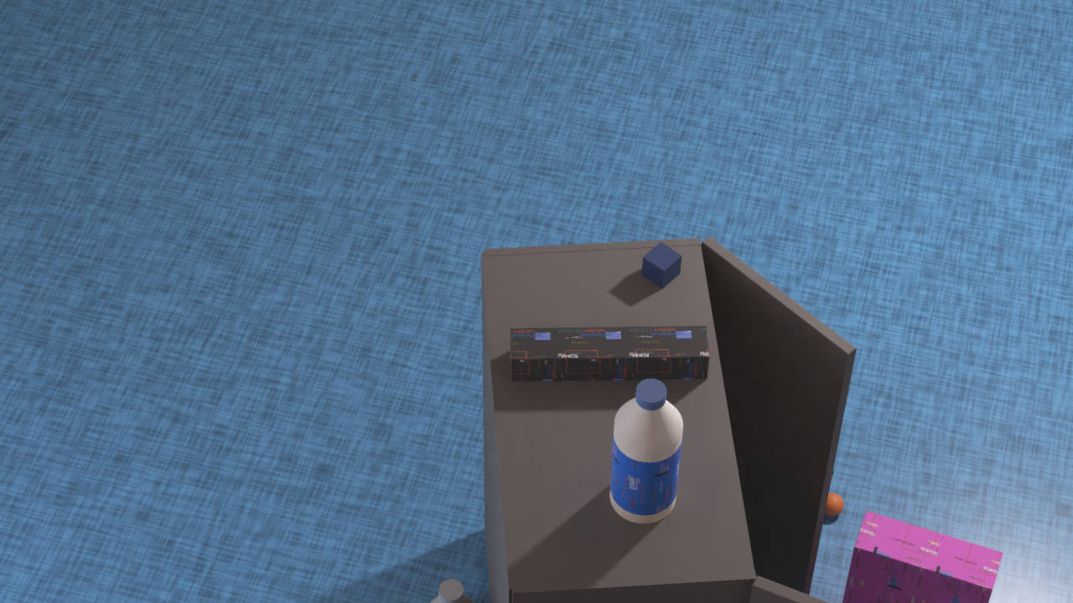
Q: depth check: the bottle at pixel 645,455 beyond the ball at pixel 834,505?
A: nope
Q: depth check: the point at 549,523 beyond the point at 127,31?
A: nope
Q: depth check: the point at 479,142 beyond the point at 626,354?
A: yep
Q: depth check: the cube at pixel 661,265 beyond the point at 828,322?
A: nope
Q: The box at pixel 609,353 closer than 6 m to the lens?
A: yep
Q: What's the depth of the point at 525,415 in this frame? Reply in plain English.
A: The camera sees the point at 525,415 at a depth of 2.42 m.
